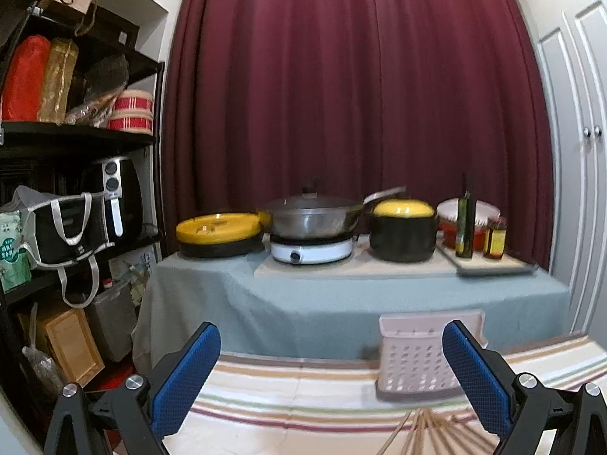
Question: If the robot picked up the black pot at <403, 233> and set it down at the white perforated basket at <415, 368>, would the object move farther from the camera or closer to the camera?
Answer: Closer

Question: From this view, does the black pot at <403, 233> appear narrower than 40cm? (yes/no)
Answer: Yes

Question: Ignoring horizontal offset, is the white perforated basket at <415, 368> down or up from the black pot at <403, 233> in the frame?
Answer: Down

Question: Camera stays still; the black pot at <403, 233> moves. Right or left to be horizontally centred?
Answer: Left

Question: On the screen, which way vertically is the black pot at <403, 233> from the blue-grey cloth at <325, 318>? Up or down?
Answer: Up

